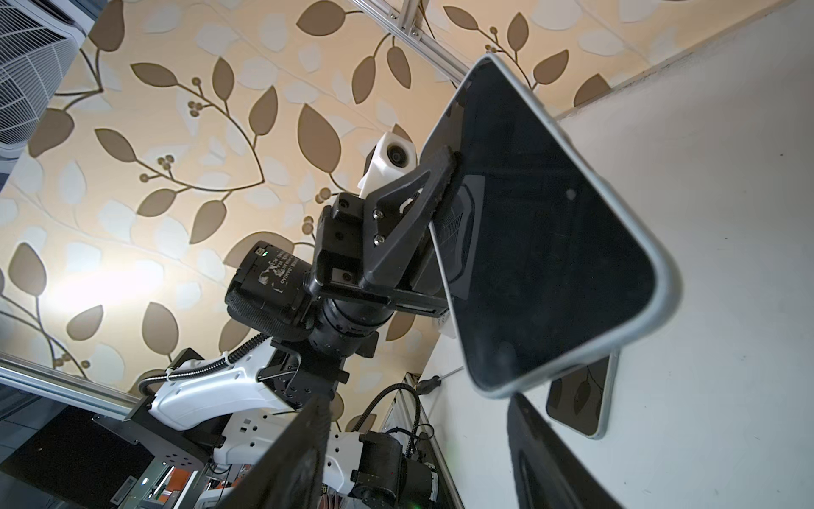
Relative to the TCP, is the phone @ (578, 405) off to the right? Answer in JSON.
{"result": true}
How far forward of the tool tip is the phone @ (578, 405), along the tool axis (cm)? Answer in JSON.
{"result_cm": 15}
